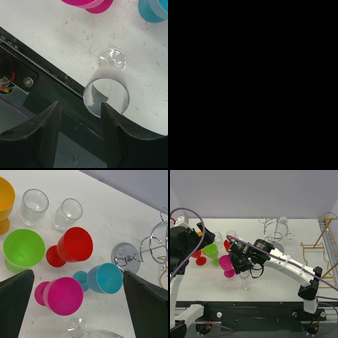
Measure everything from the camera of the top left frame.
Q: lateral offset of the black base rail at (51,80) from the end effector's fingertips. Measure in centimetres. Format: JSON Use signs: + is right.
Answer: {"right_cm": -8.5}
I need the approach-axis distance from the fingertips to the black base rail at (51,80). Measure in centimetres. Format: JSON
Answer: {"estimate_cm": 19.5}
